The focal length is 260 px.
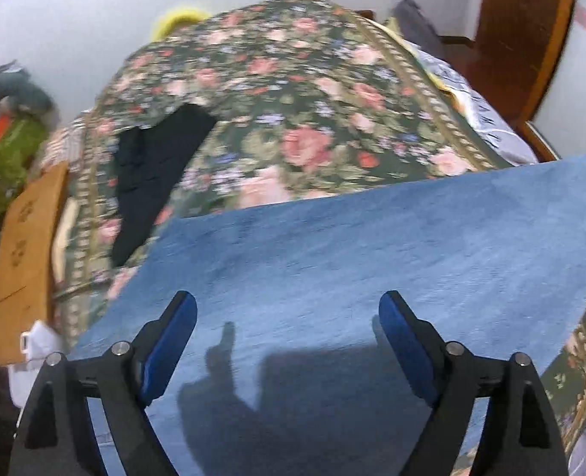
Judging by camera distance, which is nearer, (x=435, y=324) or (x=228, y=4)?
(x=435, y=324)

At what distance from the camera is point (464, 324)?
0.14 meters

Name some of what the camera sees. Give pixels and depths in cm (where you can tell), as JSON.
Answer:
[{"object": "floral cover", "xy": [287, 111], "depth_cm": 29.6}, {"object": "black garment", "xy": [154, 171], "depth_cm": 38.3}, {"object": "wooden lap desk", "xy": [25, 257]}]

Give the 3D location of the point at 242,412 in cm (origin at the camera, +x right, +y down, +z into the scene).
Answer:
(-2.8, 10.1, 12.6)

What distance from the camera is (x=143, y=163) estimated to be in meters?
0.39

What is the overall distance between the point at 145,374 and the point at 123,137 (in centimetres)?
49.2

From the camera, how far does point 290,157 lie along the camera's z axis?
277mm

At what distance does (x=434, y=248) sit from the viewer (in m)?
0.18

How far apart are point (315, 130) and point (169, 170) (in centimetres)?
22.8

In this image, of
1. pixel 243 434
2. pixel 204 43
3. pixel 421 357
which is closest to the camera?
pixel 421 357

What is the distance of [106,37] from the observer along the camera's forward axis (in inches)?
30.02

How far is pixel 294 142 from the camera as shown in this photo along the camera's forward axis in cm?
28.2

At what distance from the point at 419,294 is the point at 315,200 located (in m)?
0.11

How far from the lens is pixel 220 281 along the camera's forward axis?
0.594 ft

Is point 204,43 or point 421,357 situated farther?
point 204,43

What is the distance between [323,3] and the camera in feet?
1.43

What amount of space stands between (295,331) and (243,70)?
47.5cm

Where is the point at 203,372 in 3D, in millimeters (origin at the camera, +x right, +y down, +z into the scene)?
(-56, 85, 144)
